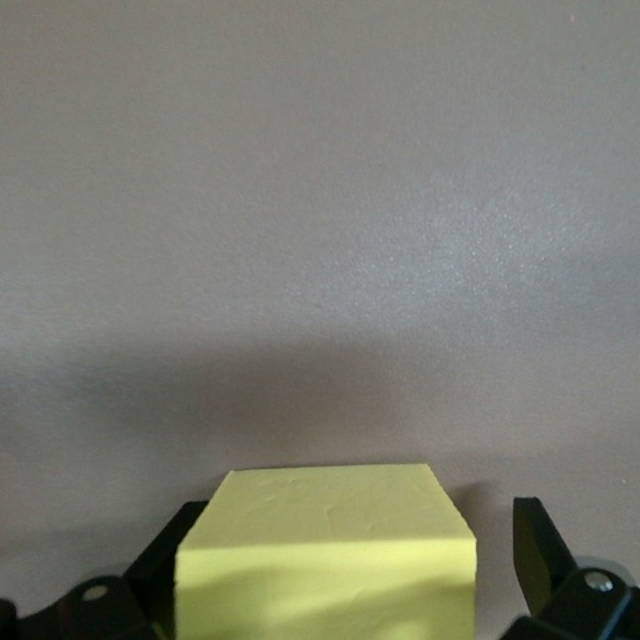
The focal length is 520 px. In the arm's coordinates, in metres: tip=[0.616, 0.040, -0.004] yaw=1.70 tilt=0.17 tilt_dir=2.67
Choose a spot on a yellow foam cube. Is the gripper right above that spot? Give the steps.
Yellow foam cube: at (326, 552)
Where the gripper would land: (363, 509)
Error right in the picture: about -0.010 m
Error up in the picture: about 0.010 m (as if seen from straight overhead; perspective puts the point's pixel below the landing spot)
Picture right, in the arm's axes = (cos(yaw), sin(yaw)) = (cos(1.70), sin(1.70)) = (-0.129, 0.992)
Picture up, in the arm's axes = (-sin(yaw), cos(yaw)) = (-0.992, -0.129)
Move = error right * picture right + error up * picture up = -0.010 * (-0.129, 0.992) + 0.010 * (-0.992, -0.129) = (-0.009, -0.011) m
Target = tip + move = (0.616, 0.040) + (-0.009, -0.011) = (0.607, 0.029) m
Distance to move = sqrt((-0.009)^2 + (-0.011)^2) = 0.014 m
Lined up (within 0.02 m)? 0.014 < 0.02, so yes
